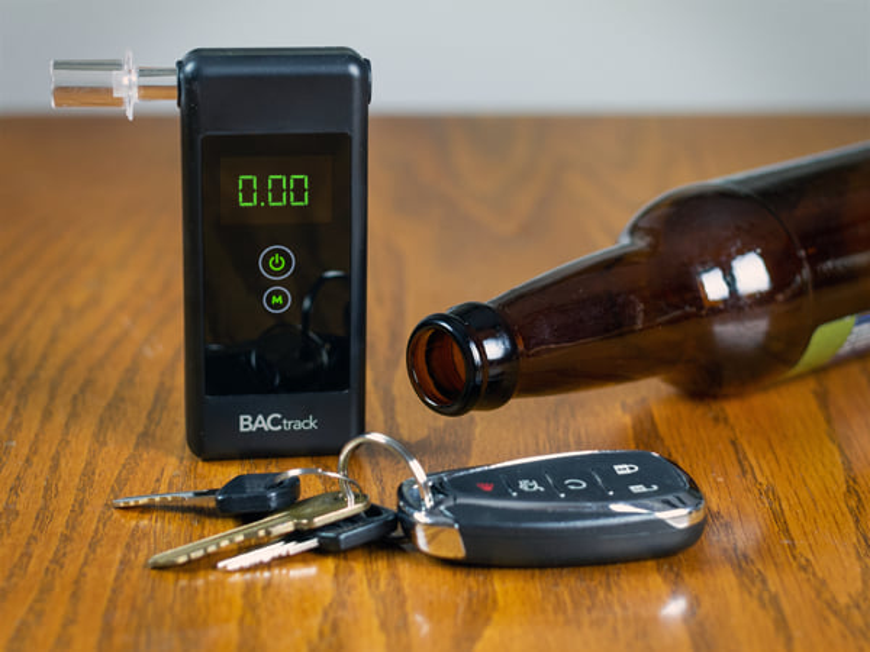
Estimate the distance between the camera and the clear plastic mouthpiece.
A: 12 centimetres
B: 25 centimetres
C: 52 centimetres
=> C
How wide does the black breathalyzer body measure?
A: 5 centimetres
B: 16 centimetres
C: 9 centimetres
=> A
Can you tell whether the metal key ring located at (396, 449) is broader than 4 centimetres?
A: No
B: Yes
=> A
